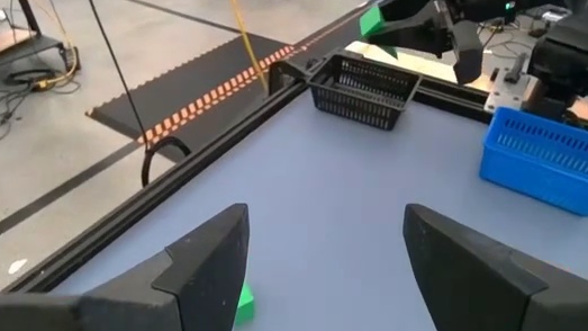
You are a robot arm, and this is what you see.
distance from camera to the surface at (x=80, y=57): 2635mm
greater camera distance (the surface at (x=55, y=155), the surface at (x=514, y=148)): The surface at (x=55, y=155)
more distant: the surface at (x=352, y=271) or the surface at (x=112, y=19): The surface at (x=112, y=19)
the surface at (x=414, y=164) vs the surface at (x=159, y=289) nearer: The surface at (x=159, y=289)
